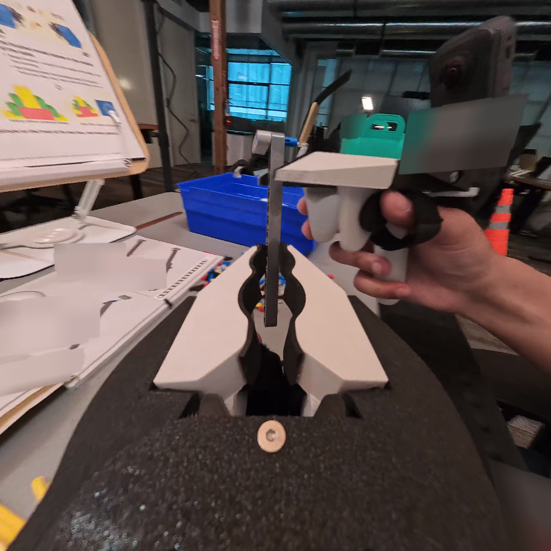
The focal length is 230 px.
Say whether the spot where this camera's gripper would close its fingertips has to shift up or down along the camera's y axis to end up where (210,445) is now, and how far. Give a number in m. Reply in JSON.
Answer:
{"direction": "down", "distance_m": 0.050}

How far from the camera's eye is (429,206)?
5.52 inches

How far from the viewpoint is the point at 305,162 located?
0.13 metres

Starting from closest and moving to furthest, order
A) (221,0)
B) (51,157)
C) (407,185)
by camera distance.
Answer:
(407,185) → (51,157) → (221,0)

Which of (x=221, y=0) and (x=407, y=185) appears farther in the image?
(x=221, y=0)

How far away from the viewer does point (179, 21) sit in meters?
4.24

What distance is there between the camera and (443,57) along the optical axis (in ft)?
0.54

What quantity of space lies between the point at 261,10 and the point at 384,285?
6.26 m

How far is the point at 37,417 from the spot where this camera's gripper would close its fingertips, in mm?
228

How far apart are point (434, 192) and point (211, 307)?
163 millimetres

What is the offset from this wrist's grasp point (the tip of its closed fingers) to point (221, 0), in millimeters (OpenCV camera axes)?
(-756, -3872, 3113)

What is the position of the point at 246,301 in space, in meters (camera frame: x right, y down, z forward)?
(-0.012, 0.011, 0.098)

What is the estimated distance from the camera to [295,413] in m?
0.20

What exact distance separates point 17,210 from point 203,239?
97.97 inches

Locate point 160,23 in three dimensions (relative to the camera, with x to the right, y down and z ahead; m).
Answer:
(-1.954, -4.296, 3.939)

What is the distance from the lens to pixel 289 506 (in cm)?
4.1

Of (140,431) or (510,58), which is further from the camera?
(510,58)

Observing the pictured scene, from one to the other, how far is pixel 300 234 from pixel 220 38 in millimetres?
4695

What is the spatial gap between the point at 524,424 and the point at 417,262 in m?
0.30

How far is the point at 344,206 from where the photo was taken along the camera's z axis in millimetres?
143

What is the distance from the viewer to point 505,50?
0.476ft

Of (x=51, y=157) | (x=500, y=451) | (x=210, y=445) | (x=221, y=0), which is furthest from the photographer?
(x=221, y=0)

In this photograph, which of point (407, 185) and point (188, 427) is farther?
point (407, 185)

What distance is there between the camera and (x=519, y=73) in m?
4.58

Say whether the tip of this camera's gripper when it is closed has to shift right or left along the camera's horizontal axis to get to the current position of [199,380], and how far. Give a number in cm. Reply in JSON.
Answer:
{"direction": "left", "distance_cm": 2.1}

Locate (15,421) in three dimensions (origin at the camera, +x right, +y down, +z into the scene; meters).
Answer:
(-0.201, 0.113, 0.178)

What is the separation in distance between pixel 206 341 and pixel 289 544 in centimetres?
5.1
